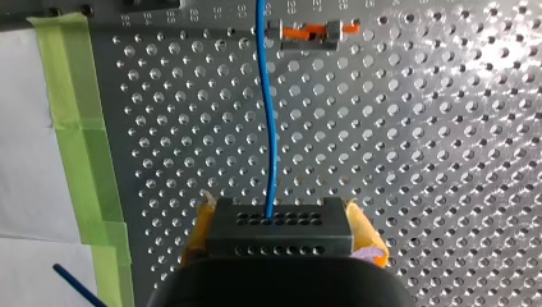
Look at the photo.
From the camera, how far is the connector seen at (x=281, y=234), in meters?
0.105 m

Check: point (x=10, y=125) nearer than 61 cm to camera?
Yes

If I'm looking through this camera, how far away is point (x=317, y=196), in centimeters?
34.5 cm

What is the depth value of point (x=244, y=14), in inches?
12.2 in

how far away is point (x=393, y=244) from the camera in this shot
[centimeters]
35.1 cm

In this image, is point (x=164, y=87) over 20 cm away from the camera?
Yes

